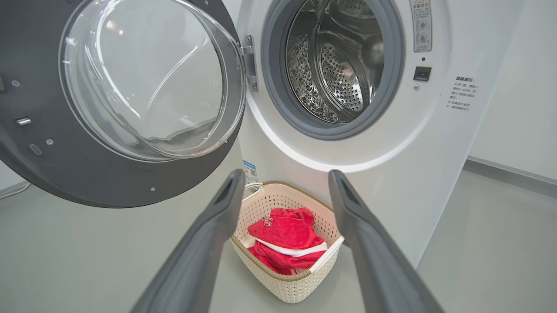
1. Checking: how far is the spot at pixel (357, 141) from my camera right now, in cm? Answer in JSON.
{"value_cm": 46.2}
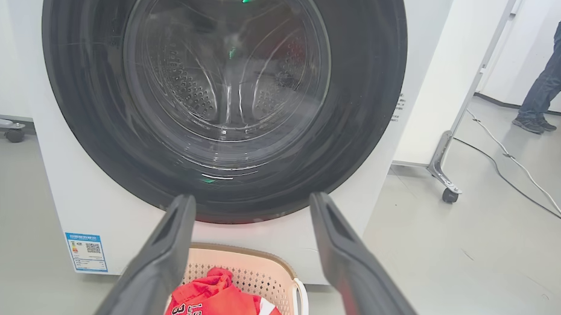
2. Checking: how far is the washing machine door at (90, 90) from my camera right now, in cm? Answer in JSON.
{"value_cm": 39.3}
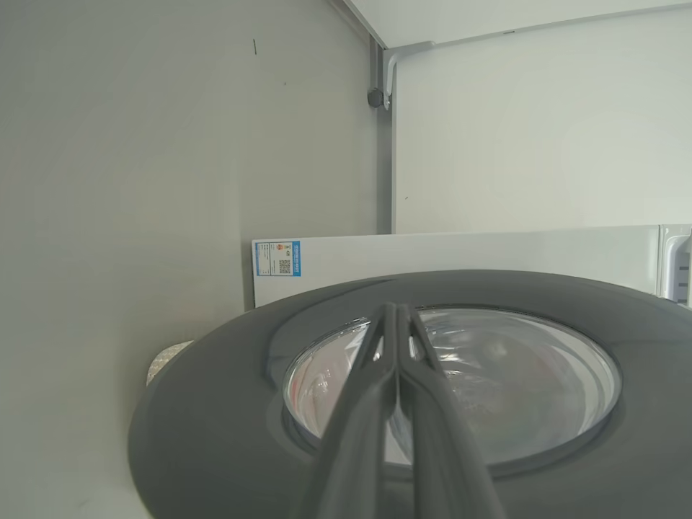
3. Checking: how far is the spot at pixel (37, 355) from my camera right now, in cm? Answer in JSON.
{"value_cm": 40.3}
